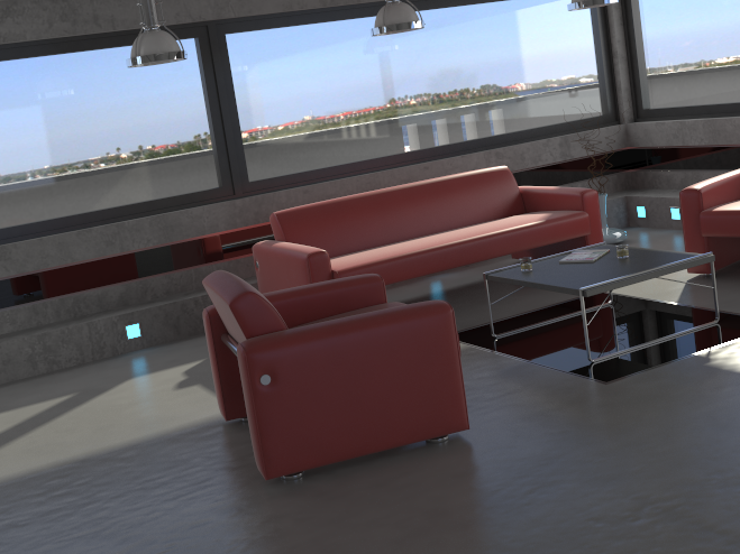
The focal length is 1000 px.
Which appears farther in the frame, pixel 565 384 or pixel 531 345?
pixel 531 345

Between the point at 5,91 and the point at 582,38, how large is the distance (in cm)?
564

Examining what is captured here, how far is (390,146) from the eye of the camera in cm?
907

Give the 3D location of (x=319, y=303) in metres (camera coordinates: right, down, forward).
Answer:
(-0.28, 0.15, 5.56)

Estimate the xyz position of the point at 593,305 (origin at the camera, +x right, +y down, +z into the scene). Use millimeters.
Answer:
(1547, 194, 7041)

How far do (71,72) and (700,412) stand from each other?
5307 mm

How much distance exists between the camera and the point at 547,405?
516cm

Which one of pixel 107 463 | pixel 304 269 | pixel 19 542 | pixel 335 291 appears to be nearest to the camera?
pixel 19 542

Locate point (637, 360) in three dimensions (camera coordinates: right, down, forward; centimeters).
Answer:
(149, 46, 569)

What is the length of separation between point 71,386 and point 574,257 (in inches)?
138

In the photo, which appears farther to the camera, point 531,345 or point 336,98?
point 336,98

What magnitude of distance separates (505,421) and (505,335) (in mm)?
1608

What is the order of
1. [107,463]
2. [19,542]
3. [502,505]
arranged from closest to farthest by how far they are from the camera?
[502,505] < [19,542] < [107,463]

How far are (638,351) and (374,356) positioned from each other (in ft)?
6.40

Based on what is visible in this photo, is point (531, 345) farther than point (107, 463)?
Yes

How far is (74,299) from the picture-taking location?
302 inches

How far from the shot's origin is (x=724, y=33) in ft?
29.8

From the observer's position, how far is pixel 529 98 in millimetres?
9761

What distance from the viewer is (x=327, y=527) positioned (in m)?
4.09

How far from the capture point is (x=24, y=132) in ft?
24.6

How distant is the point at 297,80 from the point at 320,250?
2.29m

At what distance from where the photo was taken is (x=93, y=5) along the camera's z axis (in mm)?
7515

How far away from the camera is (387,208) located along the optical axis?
26.2 feet
